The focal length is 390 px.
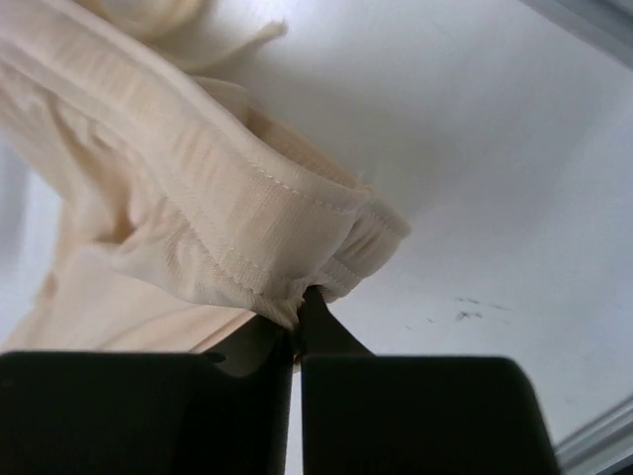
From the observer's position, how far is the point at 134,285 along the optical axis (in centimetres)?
23.0

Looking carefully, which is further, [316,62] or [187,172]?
[316,62]

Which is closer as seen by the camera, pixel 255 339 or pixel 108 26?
pixel 255 339

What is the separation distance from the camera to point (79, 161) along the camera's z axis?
212 mm

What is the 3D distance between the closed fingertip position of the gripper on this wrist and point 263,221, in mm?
32

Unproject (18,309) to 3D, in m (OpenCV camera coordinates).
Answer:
(-0.232, 0.051, 0.297)

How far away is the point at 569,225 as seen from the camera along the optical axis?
202 millimetres

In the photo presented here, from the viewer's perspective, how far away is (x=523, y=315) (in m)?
0.233

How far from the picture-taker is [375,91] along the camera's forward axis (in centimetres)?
18.5

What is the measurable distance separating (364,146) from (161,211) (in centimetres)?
11.0

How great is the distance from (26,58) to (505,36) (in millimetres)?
226

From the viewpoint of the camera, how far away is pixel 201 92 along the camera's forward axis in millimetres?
160

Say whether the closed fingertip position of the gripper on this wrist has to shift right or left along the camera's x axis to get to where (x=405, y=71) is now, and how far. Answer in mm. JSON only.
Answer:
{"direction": "right", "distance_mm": 47}

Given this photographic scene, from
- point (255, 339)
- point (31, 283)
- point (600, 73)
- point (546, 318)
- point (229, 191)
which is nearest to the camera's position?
point (255, 339)

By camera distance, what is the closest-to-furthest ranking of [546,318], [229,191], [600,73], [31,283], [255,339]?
[255,339] < [229,191] < [600,73] < [546,318] < [31,283]

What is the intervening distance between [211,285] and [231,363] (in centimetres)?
7.8

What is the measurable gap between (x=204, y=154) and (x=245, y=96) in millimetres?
57

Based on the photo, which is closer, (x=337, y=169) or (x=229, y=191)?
(x=229, y=191)

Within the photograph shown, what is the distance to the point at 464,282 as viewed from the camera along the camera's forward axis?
228 mm

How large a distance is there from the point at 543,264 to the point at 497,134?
8.1cm

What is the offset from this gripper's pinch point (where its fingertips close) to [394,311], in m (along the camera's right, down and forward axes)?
(0.055, 0.026, 0.096)

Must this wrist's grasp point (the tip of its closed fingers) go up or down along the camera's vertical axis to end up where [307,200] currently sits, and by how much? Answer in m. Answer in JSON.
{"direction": "up", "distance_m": 0.031}

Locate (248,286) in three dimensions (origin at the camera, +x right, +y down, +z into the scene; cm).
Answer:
(-2.3, 1.5, 13.3)

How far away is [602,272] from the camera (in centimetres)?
21.2

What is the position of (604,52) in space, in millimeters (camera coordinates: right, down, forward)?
(124, -82, 165)

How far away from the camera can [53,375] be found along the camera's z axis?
0.033m

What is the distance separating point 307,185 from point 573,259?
16.9 cm
